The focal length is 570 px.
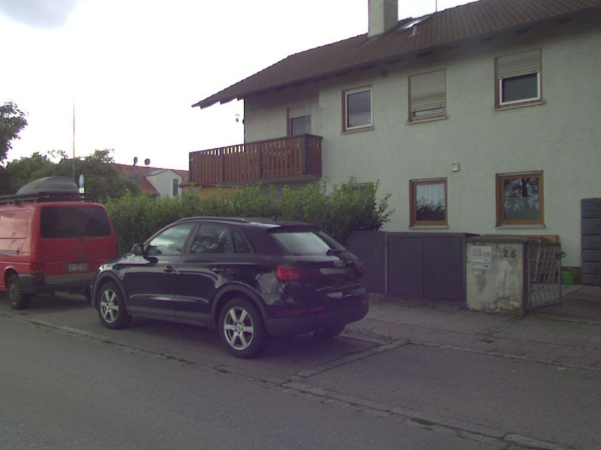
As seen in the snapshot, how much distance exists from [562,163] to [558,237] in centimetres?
159

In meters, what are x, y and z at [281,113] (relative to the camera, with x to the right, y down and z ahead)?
(-0.67, -3.69, 19.45)

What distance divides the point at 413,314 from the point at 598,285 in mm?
4795

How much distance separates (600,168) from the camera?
12.8m

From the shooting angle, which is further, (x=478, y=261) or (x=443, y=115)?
(x=443, y=115)

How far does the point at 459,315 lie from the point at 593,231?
453 cm

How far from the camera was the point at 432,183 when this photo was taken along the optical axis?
1530 cm

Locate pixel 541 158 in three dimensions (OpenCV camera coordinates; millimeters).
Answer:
(5416, -1481, 13585)

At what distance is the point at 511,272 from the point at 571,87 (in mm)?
5858

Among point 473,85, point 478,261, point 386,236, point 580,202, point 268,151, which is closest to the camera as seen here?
point 478,261

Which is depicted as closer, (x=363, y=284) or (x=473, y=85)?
(x=363, y=284)

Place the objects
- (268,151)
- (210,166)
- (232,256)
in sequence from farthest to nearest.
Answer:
(210,166) > (268,151) > (232,256)

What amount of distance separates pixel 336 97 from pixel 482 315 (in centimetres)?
925

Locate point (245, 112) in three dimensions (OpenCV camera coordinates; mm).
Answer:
(-2020, -3970, 20592)

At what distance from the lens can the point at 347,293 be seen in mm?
6616

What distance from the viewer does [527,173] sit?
542 inches

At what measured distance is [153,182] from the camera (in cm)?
7363

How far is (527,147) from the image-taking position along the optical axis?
1382 centimetres

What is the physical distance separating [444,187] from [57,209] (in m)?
9.62

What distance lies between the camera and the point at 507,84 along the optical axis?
1419cm

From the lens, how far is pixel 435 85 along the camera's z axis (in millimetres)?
15290

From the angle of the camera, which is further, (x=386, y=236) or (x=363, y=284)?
(x=386, y=236)

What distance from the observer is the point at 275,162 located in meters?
17.9
